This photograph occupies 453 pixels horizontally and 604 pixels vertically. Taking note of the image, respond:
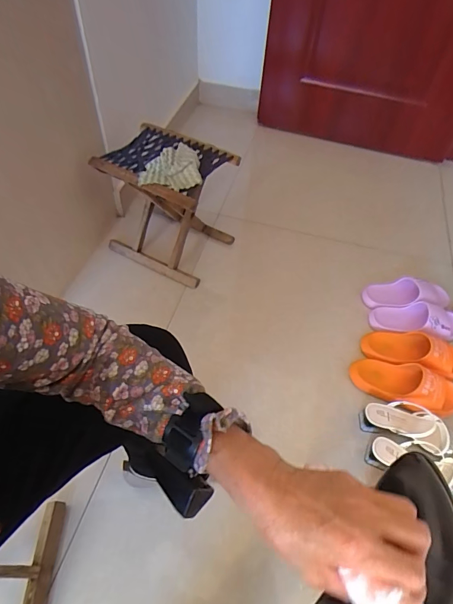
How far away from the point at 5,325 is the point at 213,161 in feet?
2.706

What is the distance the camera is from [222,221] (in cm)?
137.3

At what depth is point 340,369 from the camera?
0.987 metres

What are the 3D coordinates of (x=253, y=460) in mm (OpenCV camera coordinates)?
(21, 125, 302)

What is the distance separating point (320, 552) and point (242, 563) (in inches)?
22.72

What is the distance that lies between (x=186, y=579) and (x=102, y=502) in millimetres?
217

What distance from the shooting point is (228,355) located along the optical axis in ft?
3.463

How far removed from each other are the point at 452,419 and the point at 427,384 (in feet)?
0.523

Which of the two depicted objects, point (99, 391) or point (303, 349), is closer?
point (99, 391)

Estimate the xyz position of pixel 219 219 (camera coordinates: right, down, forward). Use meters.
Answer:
(-0.024, -0.294, 1.371)

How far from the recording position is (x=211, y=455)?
0.303 meters

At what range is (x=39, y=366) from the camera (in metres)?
0.311

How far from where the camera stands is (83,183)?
3.748ft

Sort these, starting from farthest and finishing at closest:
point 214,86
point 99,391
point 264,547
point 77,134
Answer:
point 214,86 → point 77,134 → point 264,547 → point 99,391

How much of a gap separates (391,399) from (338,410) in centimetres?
12.7

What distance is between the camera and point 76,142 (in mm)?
1018

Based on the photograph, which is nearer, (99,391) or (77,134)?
(99,391)

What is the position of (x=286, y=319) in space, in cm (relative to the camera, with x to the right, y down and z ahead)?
(17.3, 5.0, 110.0)

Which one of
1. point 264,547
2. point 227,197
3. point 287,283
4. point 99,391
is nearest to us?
point 99,391

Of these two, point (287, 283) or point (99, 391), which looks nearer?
point (99, 391)

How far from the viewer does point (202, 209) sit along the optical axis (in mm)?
1298

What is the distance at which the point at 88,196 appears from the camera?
1.194m

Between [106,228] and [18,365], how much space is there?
3.680ft
